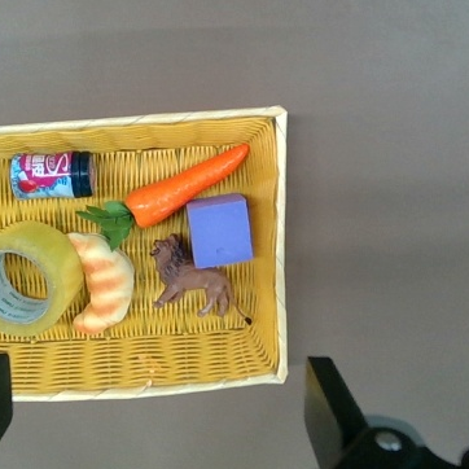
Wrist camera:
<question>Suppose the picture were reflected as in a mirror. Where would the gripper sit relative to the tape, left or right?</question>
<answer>left</answer>
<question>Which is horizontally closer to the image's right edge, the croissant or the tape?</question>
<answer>the croissant</answer>
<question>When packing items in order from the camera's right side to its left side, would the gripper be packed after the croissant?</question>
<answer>no</answer>
